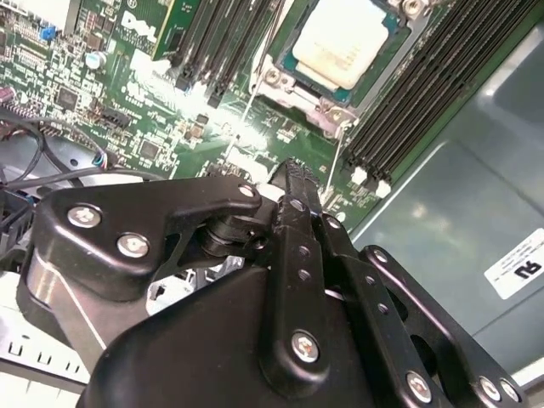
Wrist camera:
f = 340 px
Query: Pixel column 235, row 308 and pixel column 342, row 70: distance?
[A] 25.9 cm
[B] 16.6 cm
[C] 6.8 cm
[D] 10.6 cm
Result: B
Query: Compute the depth of pixel column 235, row 308 in camera coordinates.
[A] 14.6 cm
[B] 7.1 cm
Result: B
Query: Which is nearer in depth, pixel column 507, row 144 or pixel column 206, row 170?
[A] pixel column 206, row 170
[B] pixel column 507, row 144
Result: B
Query: If you measured from the camera, how much farther would pixel column 131, row 99 be than pixel column 66, row 236?
[A] 25.6 cm
[B] 15.1 cm
[C] 43.6 cm
Result: B
Query: Out of pixel column 195, row 147 and pixel column 342, row 70, which one is the farther away?
[A] pixel column 195, row 147
[B] pixel column 342, row 70
Result: A
Query: Kindly provide the distance between pixel column 66, row 236 and pixel column 195, row 147.
[A] 5.1 cm
[B] 9.4 cm
[C] 17.4 cm
Result: C
Query: How much is the distance from pixel column 131, row 99 to pixel column 507, row 144?
[A] 12.3 cm
[B] 21.8 cm
Result: B
